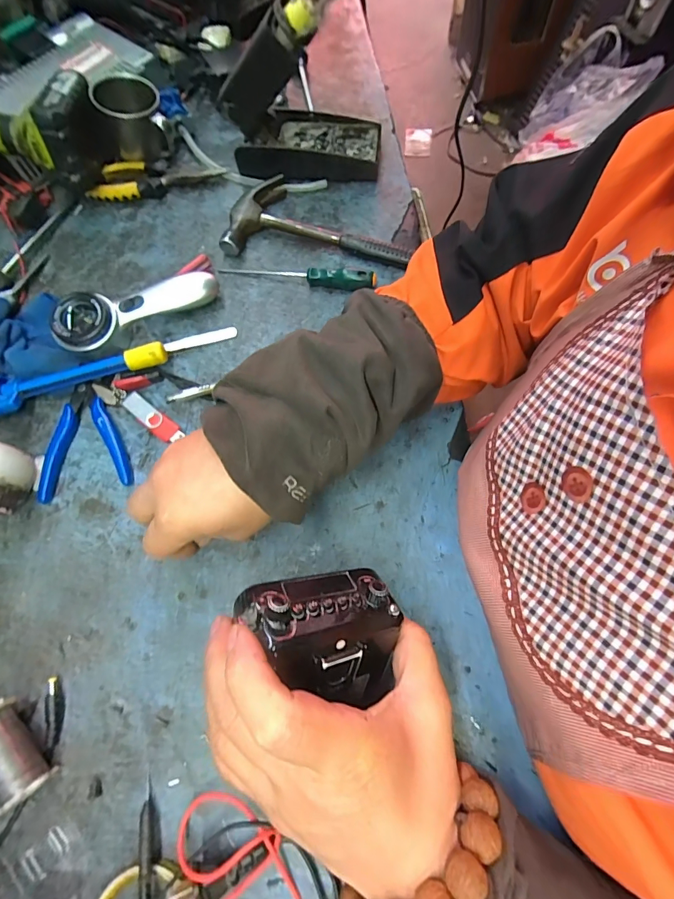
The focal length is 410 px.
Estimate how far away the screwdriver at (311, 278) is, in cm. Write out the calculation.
Edge pixels: (221, 269), (376, 286)
True size parallel to the image plane: about 15.9 cm
Apparent size = sqrt((376 - 221)^2 + (286 - 269)^2) = 156 px
Depth = focal length * true size / apparent size = 410 * 15.9 / 156 = 41.8 cm
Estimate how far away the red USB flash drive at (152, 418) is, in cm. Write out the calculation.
Edge pixels: (125, 394), (182, 438)
True size parallel to the image plane: about 6.5 cm
Apparent size = sqrt((182 - 125)^2 + (438 - 394)^2) = 72 px
Depth = focal length * true size / apparent size = 410 * 6.5 / 72 = 37.0 cm
